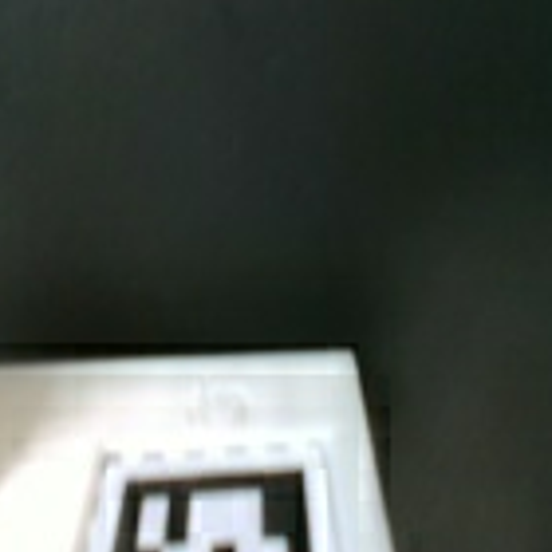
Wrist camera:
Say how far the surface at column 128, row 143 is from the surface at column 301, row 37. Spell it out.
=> three centimetres
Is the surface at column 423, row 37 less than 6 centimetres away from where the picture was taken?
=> no
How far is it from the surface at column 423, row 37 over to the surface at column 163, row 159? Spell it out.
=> four centimetres
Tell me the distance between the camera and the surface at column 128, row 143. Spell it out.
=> ten centimetres
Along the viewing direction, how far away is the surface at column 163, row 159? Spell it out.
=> ten centimetres
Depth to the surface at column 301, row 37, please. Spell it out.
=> ten centimetres
